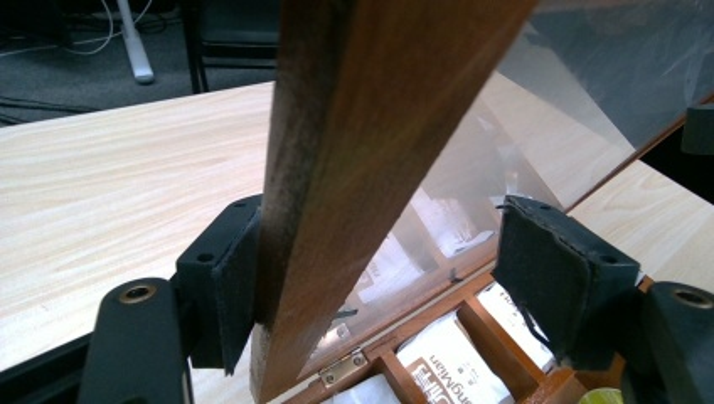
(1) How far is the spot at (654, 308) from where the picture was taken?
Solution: 0.061 meters
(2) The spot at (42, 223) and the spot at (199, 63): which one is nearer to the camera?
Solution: the spot at (42, 223)
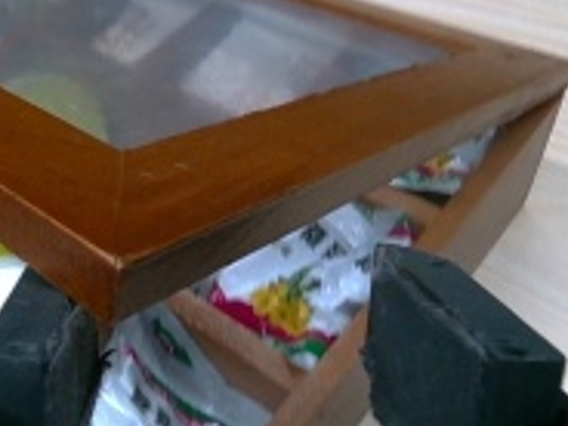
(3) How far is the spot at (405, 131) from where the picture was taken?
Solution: 0.129 meters
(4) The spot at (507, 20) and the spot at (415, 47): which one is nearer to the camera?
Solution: the spot at (415, 47)
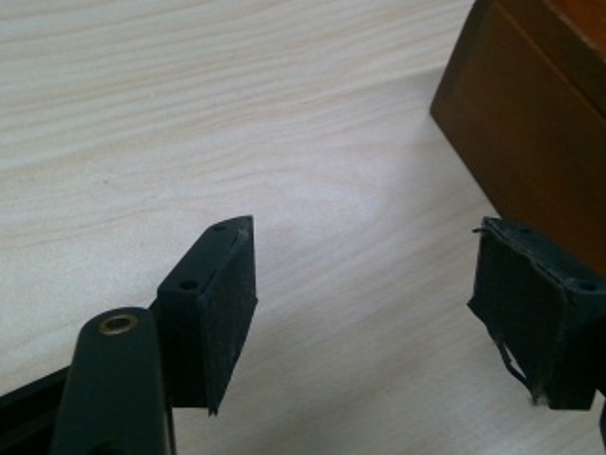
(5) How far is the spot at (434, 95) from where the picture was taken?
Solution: 0.150 meters
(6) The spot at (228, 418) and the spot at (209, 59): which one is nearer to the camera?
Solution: the spot at (228, 418)
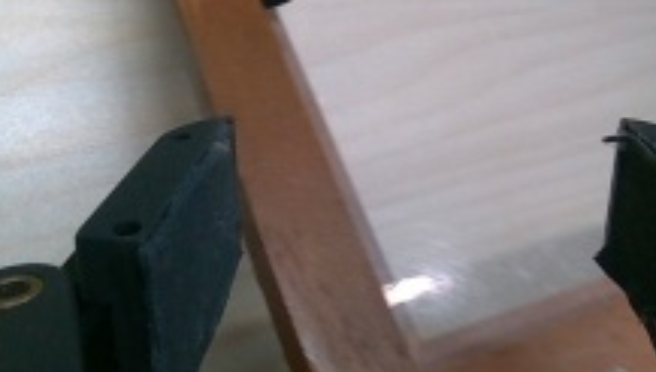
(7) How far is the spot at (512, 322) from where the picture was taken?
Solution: 0.117 meters
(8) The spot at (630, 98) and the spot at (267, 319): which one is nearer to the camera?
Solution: the spot at (267, 319)
